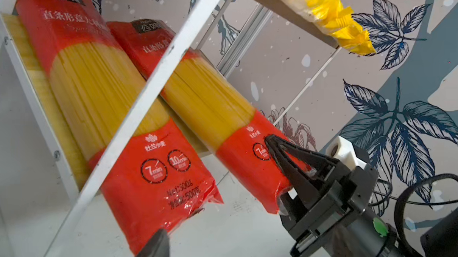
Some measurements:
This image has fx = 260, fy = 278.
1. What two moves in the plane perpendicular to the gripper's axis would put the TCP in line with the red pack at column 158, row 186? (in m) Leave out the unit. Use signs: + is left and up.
+0.065, -0.055
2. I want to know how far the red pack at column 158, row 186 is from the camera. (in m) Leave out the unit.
0.189
